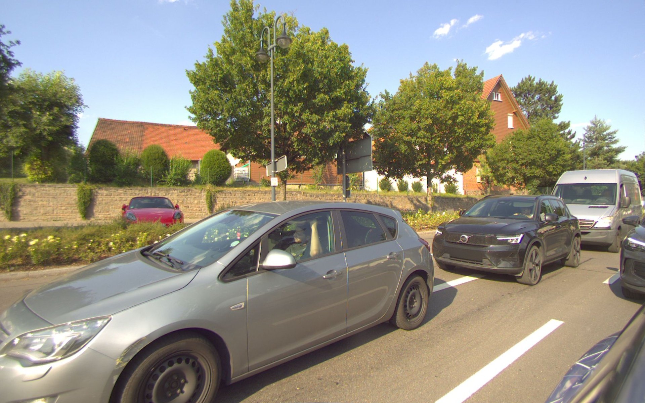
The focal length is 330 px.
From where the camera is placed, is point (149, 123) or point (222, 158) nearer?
point (222, 158)

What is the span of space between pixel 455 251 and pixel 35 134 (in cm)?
2213

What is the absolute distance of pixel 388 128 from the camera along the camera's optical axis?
59.8ft

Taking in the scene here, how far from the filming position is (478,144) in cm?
1710

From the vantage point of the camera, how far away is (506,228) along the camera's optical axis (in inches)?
233

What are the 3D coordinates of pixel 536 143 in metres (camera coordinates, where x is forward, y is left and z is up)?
(22.58, -14.80, 3.54)

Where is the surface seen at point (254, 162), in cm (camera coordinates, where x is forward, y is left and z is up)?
(1548, 296, 159)

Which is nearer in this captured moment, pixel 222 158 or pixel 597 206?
pixel 597 206

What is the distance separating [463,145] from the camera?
18.1m

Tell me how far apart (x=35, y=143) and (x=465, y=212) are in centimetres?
2161

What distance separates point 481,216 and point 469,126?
37.7 ft

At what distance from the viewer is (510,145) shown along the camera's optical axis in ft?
80.5

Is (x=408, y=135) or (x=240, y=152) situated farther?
(x=408, y=135)

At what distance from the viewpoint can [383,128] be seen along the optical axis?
18700 millimetres

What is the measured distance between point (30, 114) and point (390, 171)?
21208 mm

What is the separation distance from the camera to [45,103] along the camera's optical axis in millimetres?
18088

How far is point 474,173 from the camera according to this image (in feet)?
114

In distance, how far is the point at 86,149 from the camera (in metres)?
20.3

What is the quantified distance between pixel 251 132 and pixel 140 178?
40.1 ft

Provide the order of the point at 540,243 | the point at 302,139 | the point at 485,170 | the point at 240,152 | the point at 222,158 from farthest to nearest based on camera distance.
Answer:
the point at 485,170, the point at 222,158, the point at 302,139, the point at 240,152, the point at 540,243

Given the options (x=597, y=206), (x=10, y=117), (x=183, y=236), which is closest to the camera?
(x=183, y=236)

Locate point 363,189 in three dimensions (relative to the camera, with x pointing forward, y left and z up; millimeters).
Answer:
(29638, -4065, 670)

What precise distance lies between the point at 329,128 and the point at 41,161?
17.5m
